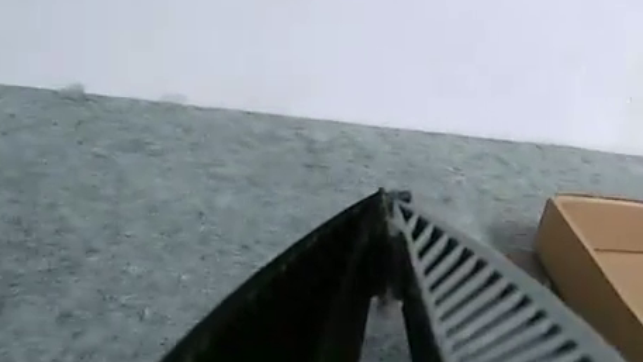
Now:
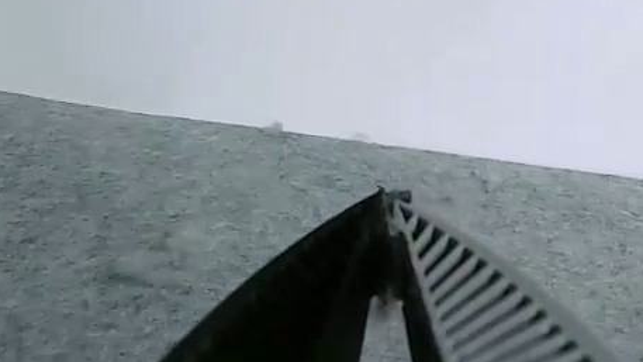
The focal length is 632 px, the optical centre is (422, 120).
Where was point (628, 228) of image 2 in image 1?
[450, 183]
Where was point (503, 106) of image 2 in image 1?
[330, 65]
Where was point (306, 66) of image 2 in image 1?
[106, 20]
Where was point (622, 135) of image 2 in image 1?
[447, 94]
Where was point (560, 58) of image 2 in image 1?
[386, 17]
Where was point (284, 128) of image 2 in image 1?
[86, 90]
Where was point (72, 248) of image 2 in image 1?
out of view
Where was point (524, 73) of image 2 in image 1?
[350, 32]
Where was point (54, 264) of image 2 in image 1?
out of view
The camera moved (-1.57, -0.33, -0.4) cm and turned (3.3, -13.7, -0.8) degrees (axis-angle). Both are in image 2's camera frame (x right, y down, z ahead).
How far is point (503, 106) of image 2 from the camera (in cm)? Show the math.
Match in image 1: (330, 65)
Lens distortion: small
With the camera's turn undone = (330, 65) rotated by (-3.3, 13.7, 0.8) degrees = (483, 102)
Shift in x = 483 − 503 = -20 px
Pixels from centre = 483 − 422 = 61 px
Depth = (focal length × move right − pixels from centre × move ahead) ÷ shift = (632 × (-1.57) − 61 × (-0.4)) ÷ (-20) = (-992.24 − (-24.4)) ÷ (-20) = -967.84 ÷ (-20) = 48.4 cm
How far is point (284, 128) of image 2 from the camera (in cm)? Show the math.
Match in image 1: (86, 90)
Lens distortion: small
With the camera's turn undone = (86, 90) rotated by (-3.3, 13.7, 0.8) degrees = (261, 124)
Shift in x = 261 − 284 = -23 px
Pixels from centre = 261 − 422 = -161 px
Depth = (focal length × move right − pixels from centre × move ahead) ÷ shift = (632 × (-1.57) − (-161) × (-0.4)) ÷ (-23) = (-992.24 − 64.4) ÷ (-23) = -1056.64 ÷ (-23) = 45.9 cm
